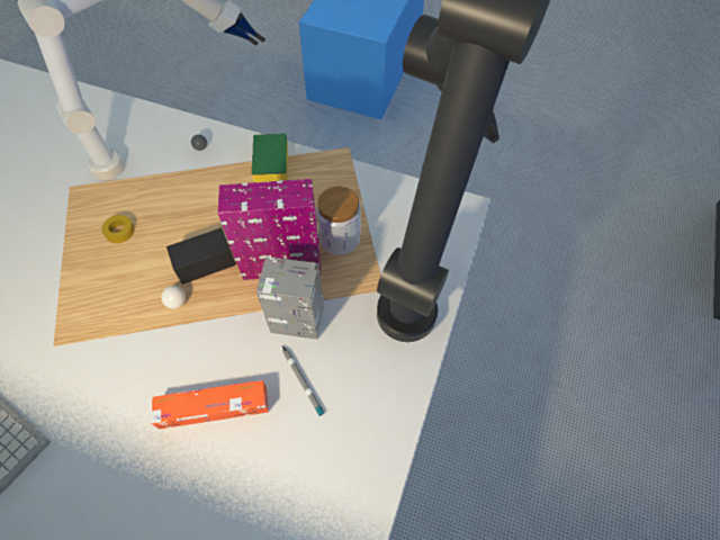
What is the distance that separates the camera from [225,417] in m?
0.88

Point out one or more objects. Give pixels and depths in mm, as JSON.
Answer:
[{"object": "box", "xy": [200, 255], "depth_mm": 978}, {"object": "jar", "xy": [339, 219], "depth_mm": 947}]

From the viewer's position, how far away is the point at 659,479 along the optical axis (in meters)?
1.44

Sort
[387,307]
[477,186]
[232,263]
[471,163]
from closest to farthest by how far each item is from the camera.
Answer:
1. [471,163]
2. [387,307]
3. [232,263]
4. [477,186]

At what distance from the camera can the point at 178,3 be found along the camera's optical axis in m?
2.49

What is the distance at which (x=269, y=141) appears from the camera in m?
1.16

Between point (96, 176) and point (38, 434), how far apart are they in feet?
1.81

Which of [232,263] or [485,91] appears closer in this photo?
[485,91]

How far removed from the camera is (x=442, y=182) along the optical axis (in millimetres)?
682

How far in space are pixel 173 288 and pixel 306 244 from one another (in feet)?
0.86

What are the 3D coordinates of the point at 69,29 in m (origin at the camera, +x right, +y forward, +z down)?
(-1.326, 2.383, -1.095)

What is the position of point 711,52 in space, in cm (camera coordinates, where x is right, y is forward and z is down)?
(157.6, 234.3, -97.6)

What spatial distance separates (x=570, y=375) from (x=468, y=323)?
13.35 inches

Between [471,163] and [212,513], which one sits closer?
[471,163]

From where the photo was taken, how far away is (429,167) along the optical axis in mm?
682

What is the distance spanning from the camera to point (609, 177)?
1976 millimetres

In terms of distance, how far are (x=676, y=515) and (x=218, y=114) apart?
205.0cm

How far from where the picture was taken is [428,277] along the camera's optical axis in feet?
2.69
